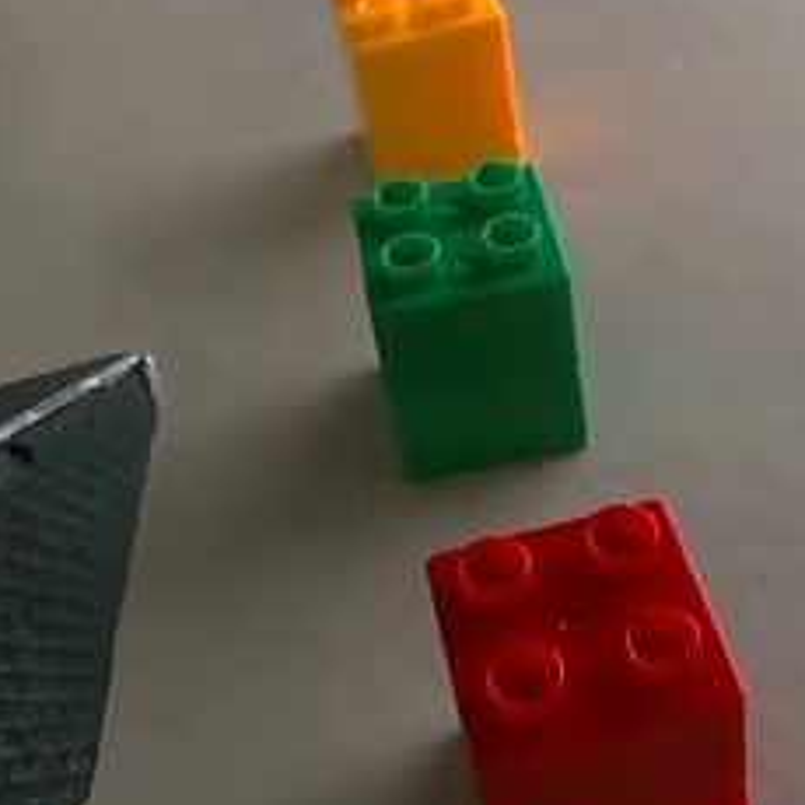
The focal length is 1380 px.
What would you say the width of the green cube located at column 467, row 281 is? Round it. 3 cm
Compute the real length of the green cube located at column 467, row 281. Round it. 5 cm
How much distance lies between the red cube located at column 600, row 694 and the green cube located at column 467, row 281, point to point? Round it. 8 cm
